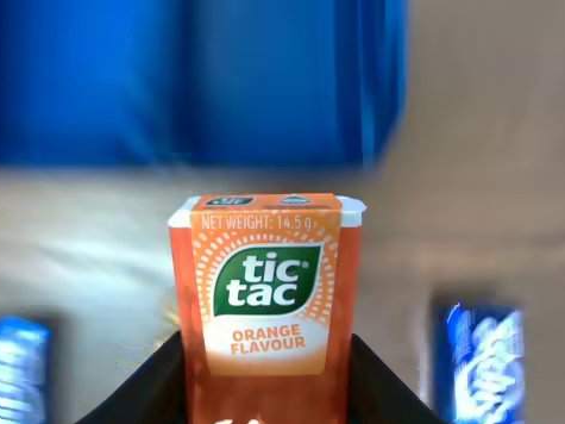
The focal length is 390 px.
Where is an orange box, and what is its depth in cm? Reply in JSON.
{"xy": [265, 248], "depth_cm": 7.3}
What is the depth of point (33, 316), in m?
0.204
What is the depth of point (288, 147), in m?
0.211
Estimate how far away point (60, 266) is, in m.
0.207
